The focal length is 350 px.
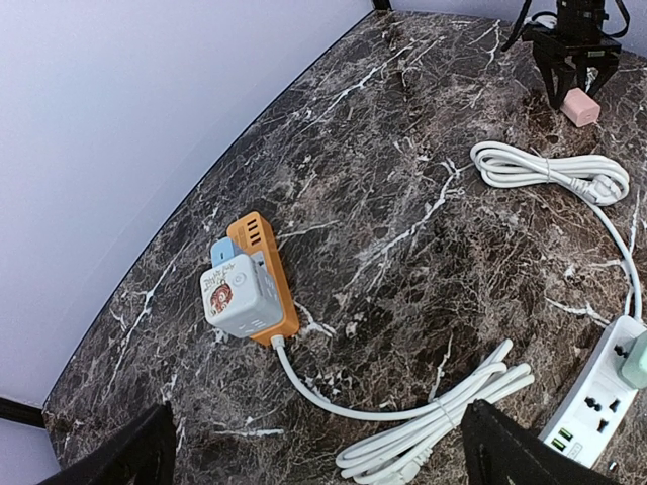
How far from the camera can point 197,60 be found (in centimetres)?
49.4

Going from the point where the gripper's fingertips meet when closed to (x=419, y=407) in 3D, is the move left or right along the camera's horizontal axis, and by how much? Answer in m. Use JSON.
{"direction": "right", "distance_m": 0.088}

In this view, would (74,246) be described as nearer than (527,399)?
No

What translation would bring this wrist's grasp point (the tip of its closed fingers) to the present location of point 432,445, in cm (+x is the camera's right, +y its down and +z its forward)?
(9.0, 10.5, 14.1)

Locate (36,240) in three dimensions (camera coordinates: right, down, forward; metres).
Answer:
(-0.426, -0.004, 0.413)

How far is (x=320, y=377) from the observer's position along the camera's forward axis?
322 mm

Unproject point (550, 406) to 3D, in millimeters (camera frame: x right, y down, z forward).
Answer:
(198, 137, 223)

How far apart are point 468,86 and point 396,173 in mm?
191

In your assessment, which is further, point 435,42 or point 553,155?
point 435,42

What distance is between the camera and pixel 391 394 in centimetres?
28.8

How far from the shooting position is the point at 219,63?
0.522 meters

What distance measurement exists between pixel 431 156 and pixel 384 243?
0.130m

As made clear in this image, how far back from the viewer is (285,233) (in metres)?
0.430

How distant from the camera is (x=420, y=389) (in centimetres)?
28.0

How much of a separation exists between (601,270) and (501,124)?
221mm

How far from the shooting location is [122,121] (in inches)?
17.77

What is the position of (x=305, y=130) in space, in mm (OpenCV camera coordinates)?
(-14, -175, 519)

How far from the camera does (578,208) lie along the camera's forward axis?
0.292 m

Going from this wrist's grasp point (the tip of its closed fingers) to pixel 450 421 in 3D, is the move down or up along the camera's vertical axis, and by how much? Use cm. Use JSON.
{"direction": "down", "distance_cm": 8.3}

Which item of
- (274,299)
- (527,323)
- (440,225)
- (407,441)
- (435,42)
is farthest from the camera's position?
(435,42)

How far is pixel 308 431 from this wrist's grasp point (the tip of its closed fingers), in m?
0.240

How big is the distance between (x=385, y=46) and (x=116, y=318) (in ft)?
2.176

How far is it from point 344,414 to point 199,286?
10.25 inches

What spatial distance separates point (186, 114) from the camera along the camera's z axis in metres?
0.524

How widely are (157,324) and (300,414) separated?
0.250m

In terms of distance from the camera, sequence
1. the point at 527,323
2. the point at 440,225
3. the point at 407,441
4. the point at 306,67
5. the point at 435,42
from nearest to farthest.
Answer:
1. the point at 407,441
2. the point at 527,323
3. the point at 440,225
4. the point at 435,42
5. the point at 306,67
